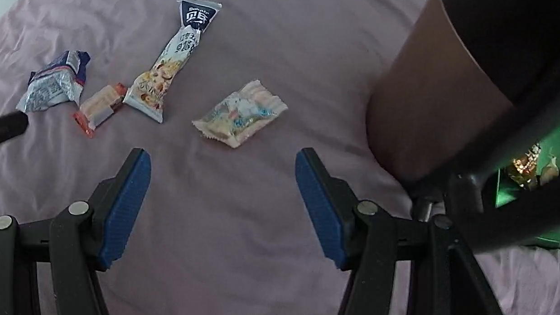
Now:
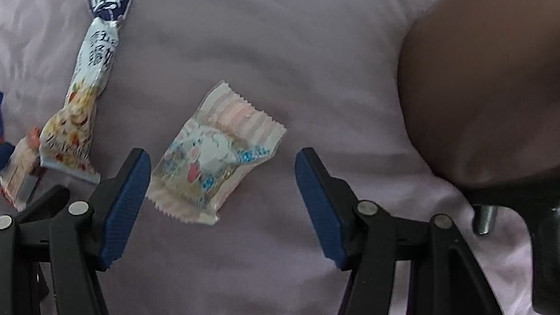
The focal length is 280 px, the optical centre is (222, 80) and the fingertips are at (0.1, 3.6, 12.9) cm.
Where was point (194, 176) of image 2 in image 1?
[231, 119]
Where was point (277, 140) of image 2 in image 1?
[281, 110]
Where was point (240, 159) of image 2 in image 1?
[260, 113]
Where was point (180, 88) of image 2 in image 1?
[230, 76]
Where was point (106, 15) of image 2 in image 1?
[195, 25]
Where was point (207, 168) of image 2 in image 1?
[241, 112]
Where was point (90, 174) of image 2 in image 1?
[159, 113]
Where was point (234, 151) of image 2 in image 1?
[258, 108]
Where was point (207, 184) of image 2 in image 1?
[238, 124]
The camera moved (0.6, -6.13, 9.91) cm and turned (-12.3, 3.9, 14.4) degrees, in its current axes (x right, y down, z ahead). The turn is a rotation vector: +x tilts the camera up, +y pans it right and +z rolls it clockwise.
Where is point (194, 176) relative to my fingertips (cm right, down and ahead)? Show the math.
Same point in image 1: (231, 119)
Lens distortion: small
Without the rotation = (231, 119) rotated by (12.3, -3.9, -14.4) degrees = (214, 58)
Shift in y = 58 − 176 = -118 px
Pixels from centre = 58 − 80 = -22 px
Depth = (focal length × move down − pixels from centre × move ahead) / shift = (280 × (-6.13) − (-22) × 9.91) / (-118) = (-1716.4 − (-218.02)) / (-118) = -1498.38 / (-118) = 12.7 cm
Right of the camera ≈ -1.4 cm
Down from the camera ≈ 4.6 cm
From the fingertips = (right, down, depth) − fingertips = (-1.4, 4.6, 12.7) − (0.1, 3.6, 12.9) = (-1.5, 1.0, -0.2) cm
Between the fingers? yes
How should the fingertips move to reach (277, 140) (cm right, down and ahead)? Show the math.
Same point in image 1: (281, 110)
Lens distortion: small
Without the rotation = (281, 110) rotated by (12.3, -3.9, -14.4) degrees = (260, 37)
Shift in y = 37 − 140 = -103 px
Pixels from centre = 37 − 80 = -43 px
Depth = (focal length × move down − pixels from centre × move ahead) / shift = (280 × (-6.13) − (-43) × 9.91) / (-103) = (-1716.4 − (-426.13)) / (-103) = -1290.27 / (-103) = 12.5 cm
Right of the camera = (x − centre x) × depth / focal length = (277 − 222) × 12.5 / 280 = 2.5 cm
Down from the camera = (y − centre y) × depth / focal length = (140 − 80) × 12.5 / 280 = 2.7 cm
From the fingertips = (right, down, depth) − fingertips = (2.5, 2.7, 12.5) − (0.1, 3.6, 12.9) = (2.4, -0.9, -0.4) cm
Between the fingers? maybe
